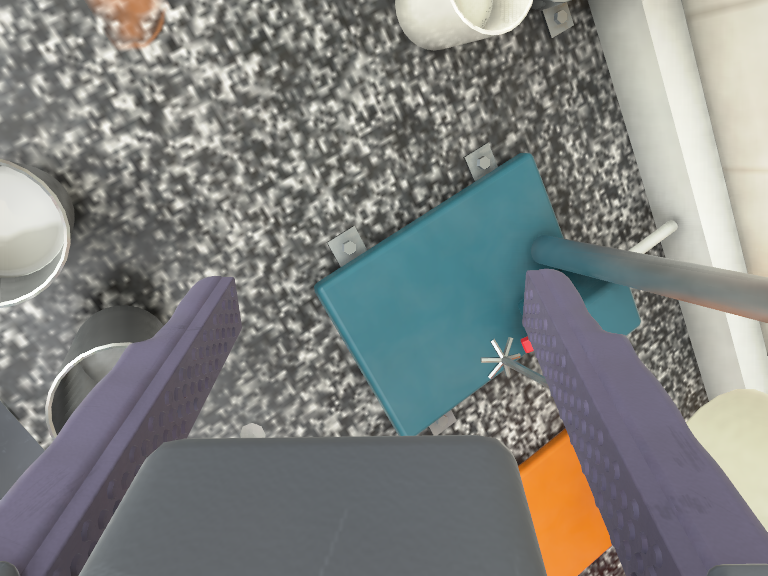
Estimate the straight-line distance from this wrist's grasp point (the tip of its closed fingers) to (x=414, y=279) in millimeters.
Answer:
356

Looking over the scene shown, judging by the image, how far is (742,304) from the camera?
1.223 feet

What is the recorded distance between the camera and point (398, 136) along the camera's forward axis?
1.678 feet

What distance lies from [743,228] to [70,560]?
0.679 m

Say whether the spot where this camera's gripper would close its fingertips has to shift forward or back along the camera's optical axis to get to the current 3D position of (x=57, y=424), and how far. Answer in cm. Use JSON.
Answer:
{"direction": "forward", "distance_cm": 17.6}

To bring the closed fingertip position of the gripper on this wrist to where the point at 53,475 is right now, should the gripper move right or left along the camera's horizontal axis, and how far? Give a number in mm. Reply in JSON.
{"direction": "left", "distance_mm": 51}

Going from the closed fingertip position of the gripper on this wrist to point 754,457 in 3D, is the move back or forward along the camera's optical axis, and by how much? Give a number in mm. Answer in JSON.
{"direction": "forward", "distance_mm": 66}

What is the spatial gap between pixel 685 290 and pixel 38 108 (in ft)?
1.518

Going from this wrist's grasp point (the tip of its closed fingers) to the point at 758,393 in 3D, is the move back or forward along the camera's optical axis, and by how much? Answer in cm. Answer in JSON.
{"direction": "forward", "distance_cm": 10.1}

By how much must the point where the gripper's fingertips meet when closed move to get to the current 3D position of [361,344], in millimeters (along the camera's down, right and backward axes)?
(46, -19, -347)

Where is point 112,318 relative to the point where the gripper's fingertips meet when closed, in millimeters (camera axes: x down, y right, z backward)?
(18, -185, -237)

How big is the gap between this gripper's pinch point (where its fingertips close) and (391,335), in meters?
0.359

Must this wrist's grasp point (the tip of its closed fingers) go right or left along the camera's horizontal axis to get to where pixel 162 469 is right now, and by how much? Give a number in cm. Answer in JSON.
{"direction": "left", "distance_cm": 1.6}

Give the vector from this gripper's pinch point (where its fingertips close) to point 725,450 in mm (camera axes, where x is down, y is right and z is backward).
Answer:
(64, 142, -75)

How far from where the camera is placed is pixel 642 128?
1.937ft

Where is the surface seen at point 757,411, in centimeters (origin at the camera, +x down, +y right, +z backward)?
(5.3, 15.9, -25.2)

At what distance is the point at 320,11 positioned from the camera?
1.524ft

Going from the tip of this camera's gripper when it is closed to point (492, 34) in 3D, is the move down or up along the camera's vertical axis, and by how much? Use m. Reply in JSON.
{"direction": "up", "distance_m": 0.187}

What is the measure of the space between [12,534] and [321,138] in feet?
1.420

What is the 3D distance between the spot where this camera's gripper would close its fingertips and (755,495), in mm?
172
